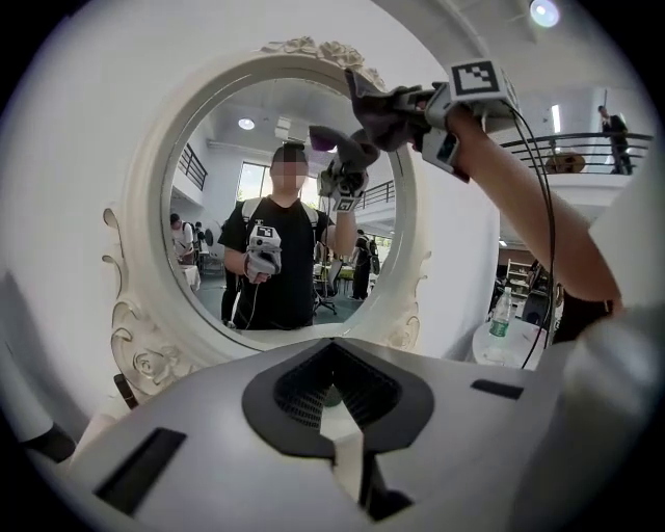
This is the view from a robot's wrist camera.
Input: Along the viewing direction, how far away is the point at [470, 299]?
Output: Roughly 66.2cm from the viewpoint.
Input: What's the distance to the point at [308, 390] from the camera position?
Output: Its depth is about 7.5cm.
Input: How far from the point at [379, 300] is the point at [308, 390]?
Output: They're about 27.7cm apart.
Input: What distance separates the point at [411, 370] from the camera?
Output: The point at [411, 370] sits about 6.1cm away.
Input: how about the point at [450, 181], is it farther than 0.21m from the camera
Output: Yep
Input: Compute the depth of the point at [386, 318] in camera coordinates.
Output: The camera is 31.3cm from the point at [386, 318].
